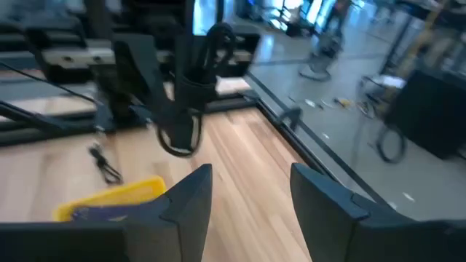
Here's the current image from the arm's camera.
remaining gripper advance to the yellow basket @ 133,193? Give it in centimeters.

Roughly 22.8 cm ahead of the tips.

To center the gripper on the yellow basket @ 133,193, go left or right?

It's left for the yellow basket @ 133,193.

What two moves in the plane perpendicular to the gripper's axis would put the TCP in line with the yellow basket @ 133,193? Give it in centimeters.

It's 17.1 cm to the left and 17.4 cm down.

